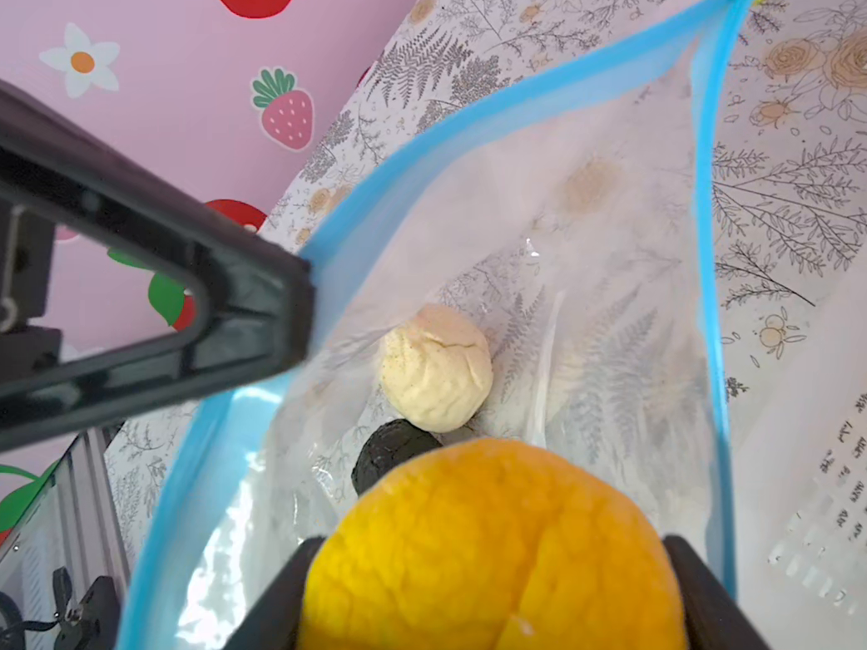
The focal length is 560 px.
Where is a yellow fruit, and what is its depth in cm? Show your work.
Position in the image: (491, 580)
Edge pixels: (304, 602), (681, 602)
Size in pixels = 681 - 304 = 377 px
Actual size ≈ 4.9 cm
Depth = focal length × actual size / size in pixels = 560 × 4.9 / 377 = 7.3 cm
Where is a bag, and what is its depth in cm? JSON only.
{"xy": [574, 299], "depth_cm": 36.0}
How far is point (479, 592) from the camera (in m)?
0.070
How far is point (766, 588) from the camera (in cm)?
17.2
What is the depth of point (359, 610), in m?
0.070
